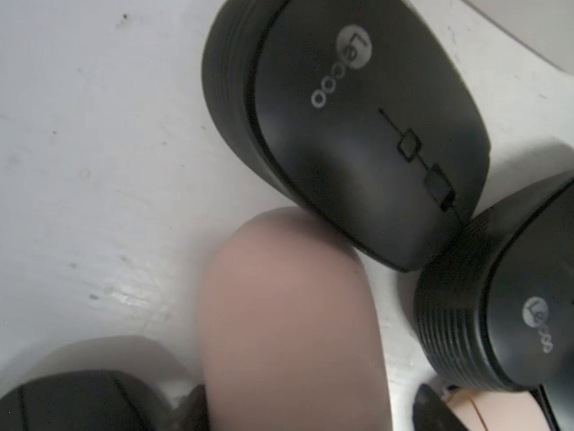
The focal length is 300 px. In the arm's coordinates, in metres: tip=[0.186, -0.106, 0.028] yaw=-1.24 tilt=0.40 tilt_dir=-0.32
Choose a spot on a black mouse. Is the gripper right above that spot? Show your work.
Black mouse: pixel (340, 103)
Where the gripper would land: (297, 362)
Offset right in the picture ≈ 0.005 m
Offset up in the picture ≈ 0.082 m
Picture right, in the arm's axes = (cos(yaw), sin(yaw)) = (cos(-1.24), sin(-1.24)) = (0.325, -0.946)
Picture up, in the arm's axes = (-sin(yaw), cos(yaw)) = (0.946, 0.325)
Move = offset right * picture right + offset up * picture up = 0.005 * (0.325, -0.946) + 0.082 * (0.946, 0.325) = (0.079, 0.022) m
Goal = tip + move = (0.186, -0.106) + (0.079, 0.022) = (0.265, -0.084) m
Length of the move = sqrt(0.079^2 + 0.022^2) = 0.082 m
Lined up (within 0.02 m)? 0.082 >= 0.02, so no
